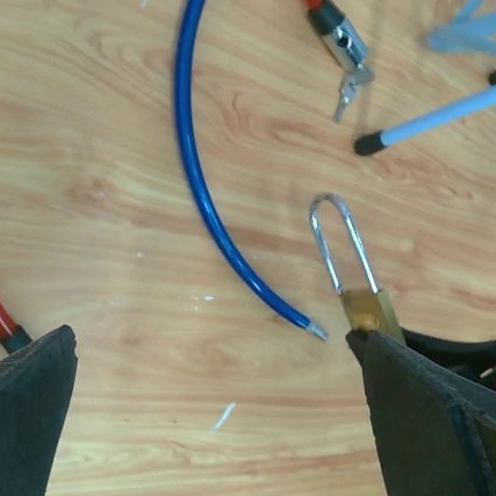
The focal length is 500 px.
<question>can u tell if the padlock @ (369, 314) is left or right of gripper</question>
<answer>right</answer>
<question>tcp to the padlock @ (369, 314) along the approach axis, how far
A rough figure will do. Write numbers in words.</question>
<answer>one hundred thirty-six millimetres</answer>
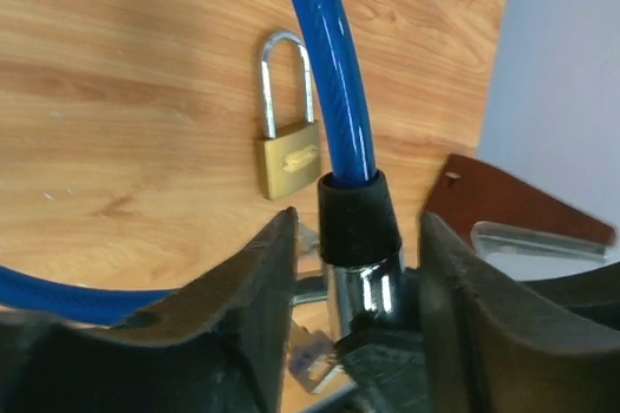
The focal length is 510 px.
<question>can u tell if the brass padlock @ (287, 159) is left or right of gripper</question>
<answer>left</answer>
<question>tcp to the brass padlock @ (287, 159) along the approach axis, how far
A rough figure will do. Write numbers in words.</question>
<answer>one hundred fifty millimetres</answer>
